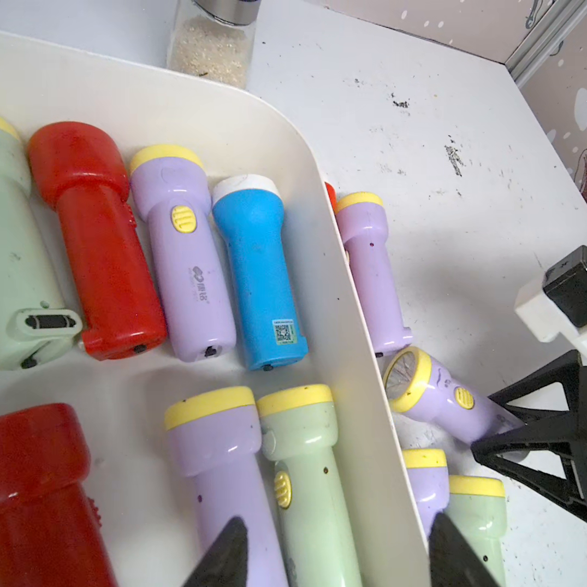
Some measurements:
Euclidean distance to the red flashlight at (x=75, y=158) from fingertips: 21.8 centimeters
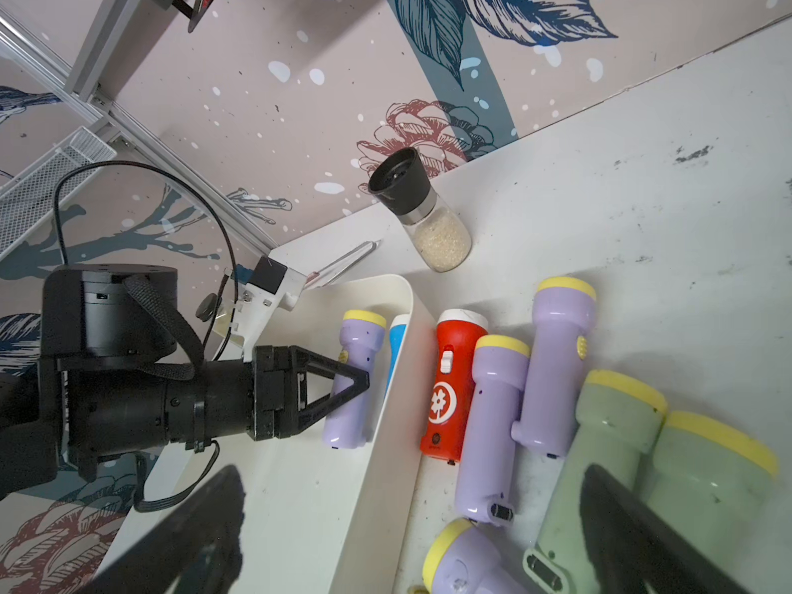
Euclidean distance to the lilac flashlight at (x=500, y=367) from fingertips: 17.4 centimeters
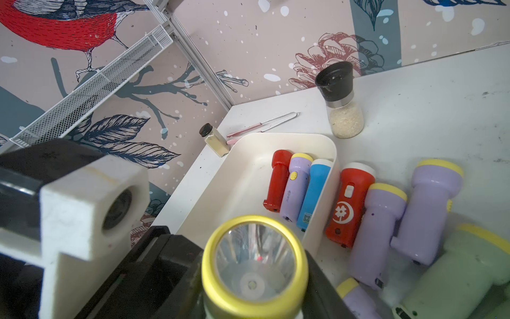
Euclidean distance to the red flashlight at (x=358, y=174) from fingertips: 23.9 centimeters
